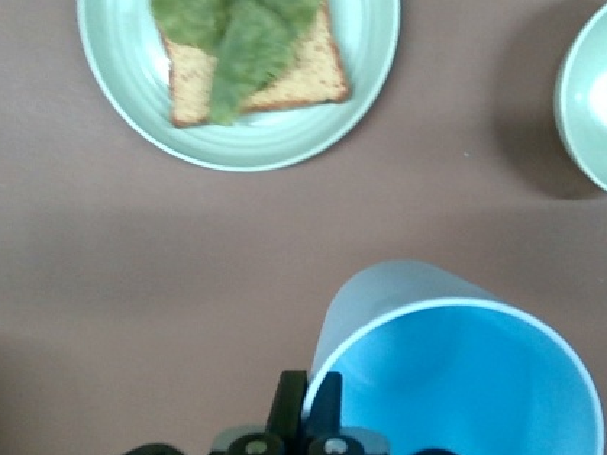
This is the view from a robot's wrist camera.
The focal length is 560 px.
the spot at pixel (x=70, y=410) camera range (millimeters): 435
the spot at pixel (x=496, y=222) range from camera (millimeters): 386
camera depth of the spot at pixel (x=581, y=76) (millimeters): 350
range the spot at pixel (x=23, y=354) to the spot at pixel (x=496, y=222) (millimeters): 356
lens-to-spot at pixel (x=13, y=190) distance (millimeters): 404
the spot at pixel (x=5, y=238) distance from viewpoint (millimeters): 411
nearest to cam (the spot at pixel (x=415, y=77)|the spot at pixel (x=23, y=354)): spot at pixel (x=415, y=77)
